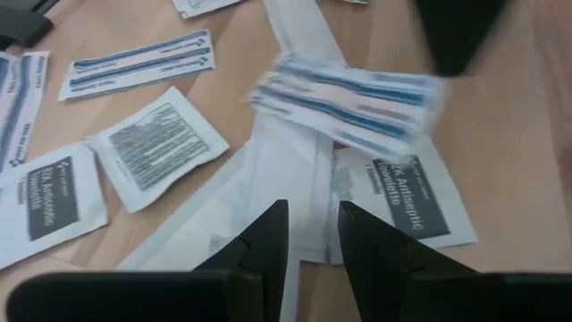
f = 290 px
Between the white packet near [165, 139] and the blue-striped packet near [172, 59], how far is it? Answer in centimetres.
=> Around 6.0 centimetres
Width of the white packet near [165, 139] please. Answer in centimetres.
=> Around 5.3 centimetres
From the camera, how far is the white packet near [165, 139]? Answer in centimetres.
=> Around 14.4 centimetres
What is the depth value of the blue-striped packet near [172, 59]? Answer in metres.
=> Around 0.175 metres
